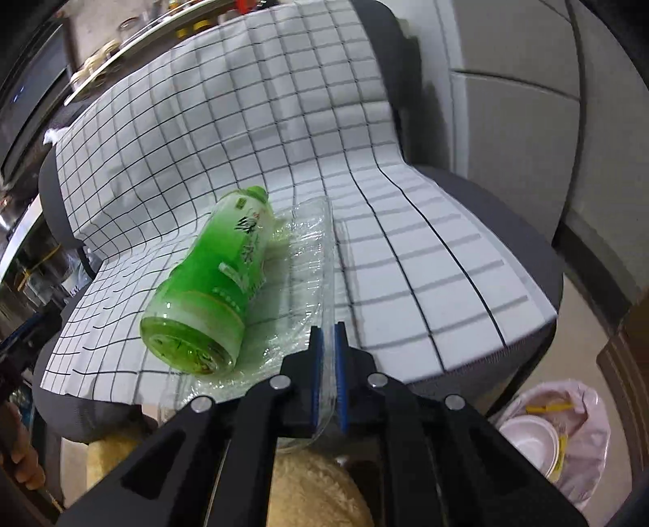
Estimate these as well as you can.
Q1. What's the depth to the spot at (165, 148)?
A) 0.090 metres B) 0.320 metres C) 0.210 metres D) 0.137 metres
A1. B

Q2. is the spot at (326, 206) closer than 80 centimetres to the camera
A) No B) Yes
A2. B

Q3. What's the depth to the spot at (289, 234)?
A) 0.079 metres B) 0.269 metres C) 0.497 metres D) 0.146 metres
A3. B

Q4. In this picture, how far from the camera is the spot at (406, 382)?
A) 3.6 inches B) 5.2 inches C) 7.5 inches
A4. B

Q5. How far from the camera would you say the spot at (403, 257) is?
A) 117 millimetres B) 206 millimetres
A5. B

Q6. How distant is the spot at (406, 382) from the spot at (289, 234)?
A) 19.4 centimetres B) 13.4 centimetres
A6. A

